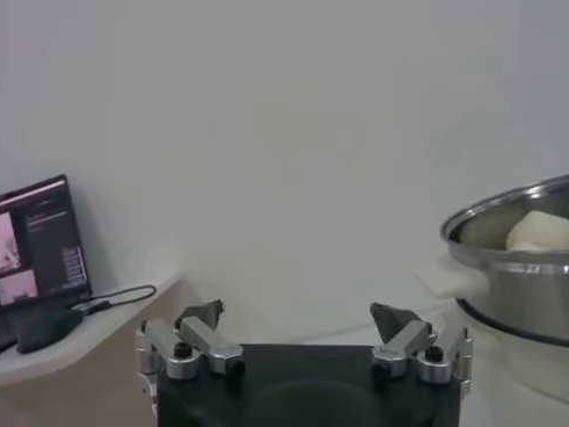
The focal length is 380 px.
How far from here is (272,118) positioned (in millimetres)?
734

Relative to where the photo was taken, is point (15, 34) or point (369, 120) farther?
point (15, 34)

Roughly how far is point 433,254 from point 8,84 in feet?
3.13

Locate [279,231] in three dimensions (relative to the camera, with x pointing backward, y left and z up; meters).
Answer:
(-0.753, 0.009, -0.035)

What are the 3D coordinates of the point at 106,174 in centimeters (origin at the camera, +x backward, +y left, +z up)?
(-80.0, 37.7, 8.2)

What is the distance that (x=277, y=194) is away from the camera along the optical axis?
2.450ft

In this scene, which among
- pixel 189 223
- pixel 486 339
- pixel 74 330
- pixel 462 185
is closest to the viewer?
pixel 486 339

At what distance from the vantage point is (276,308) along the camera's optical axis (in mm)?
768

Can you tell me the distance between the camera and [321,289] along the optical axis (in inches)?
29.53

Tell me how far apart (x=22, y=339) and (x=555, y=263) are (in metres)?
0.61

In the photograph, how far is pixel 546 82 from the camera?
63.8 centimetres

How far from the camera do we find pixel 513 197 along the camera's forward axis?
1.500 feet

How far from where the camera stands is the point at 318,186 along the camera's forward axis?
733 mm

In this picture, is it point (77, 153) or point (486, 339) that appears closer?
point (486, 339)

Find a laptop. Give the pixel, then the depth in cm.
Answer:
(9, 258), 82.2 cm

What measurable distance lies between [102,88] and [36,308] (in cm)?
47.6

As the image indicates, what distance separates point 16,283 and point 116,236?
0.25 metres

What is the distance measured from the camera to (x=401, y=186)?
0.71m
